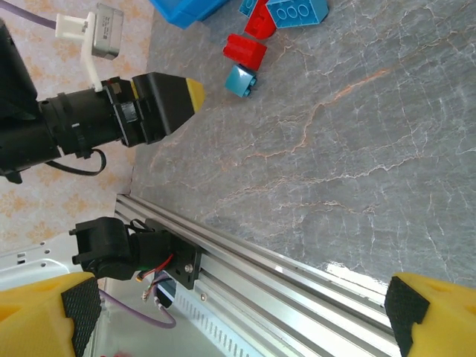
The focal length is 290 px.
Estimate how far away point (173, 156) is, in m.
0.540
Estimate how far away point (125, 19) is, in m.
0.721
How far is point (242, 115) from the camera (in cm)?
39.9
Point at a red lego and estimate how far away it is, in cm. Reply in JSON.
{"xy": [245, 51], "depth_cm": 37.6}
